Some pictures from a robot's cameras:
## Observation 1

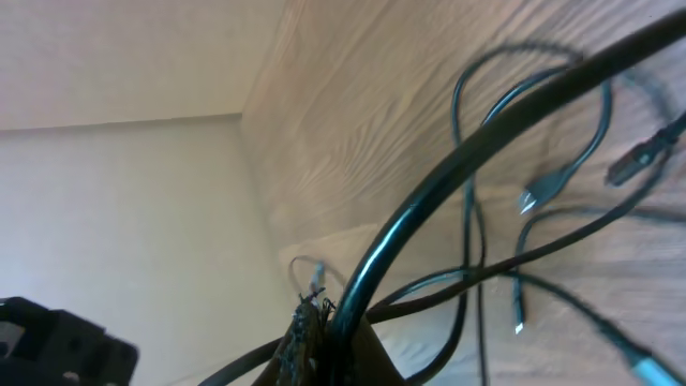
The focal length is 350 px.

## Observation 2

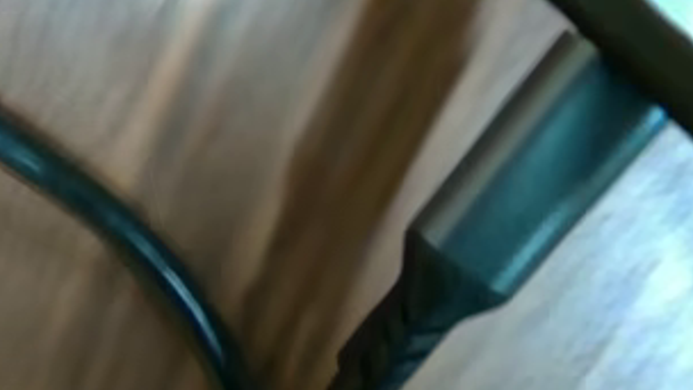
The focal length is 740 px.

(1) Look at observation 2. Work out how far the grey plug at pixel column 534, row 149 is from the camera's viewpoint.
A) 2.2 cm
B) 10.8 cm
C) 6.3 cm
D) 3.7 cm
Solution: C
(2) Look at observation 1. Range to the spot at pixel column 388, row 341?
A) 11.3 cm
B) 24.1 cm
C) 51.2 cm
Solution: C
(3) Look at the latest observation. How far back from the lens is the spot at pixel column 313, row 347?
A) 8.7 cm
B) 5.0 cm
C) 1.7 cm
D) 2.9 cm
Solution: A
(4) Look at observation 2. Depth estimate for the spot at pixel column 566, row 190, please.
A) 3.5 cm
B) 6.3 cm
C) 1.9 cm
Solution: B
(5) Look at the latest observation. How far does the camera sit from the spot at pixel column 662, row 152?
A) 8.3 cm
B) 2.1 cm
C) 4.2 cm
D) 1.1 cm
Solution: A
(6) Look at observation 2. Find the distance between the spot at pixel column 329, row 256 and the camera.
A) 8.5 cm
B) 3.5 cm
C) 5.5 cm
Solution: A
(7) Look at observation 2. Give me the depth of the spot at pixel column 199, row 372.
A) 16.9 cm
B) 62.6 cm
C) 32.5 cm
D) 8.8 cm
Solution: D
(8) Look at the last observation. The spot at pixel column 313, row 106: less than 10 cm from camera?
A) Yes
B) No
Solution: A
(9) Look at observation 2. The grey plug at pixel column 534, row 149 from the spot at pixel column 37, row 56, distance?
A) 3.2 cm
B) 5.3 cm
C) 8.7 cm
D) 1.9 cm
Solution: B
